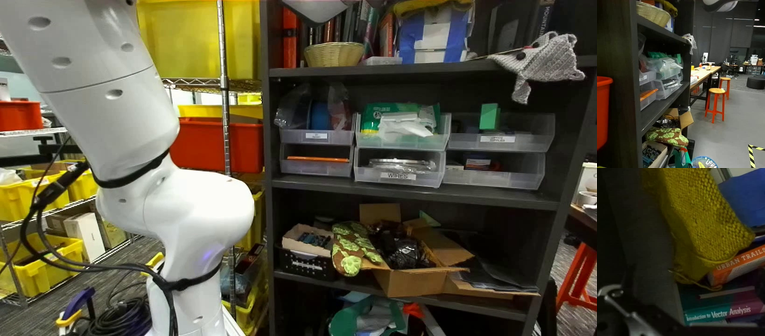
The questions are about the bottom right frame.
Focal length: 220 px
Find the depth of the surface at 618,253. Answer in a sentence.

The depth of the surface at 618,253 is 46.0cm.

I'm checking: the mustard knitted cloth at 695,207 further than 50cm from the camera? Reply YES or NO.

NO

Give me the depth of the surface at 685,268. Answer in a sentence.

From where the picture was taken, the surface at 685,268 is about 35.0cm away.

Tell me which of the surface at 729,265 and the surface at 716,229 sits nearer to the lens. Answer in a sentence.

Depth-wise, of the surface at 729,265 and the surface at 716,229, the nearer is the surface at 716,229.

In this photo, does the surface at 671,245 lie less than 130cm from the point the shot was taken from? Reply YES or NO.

YES

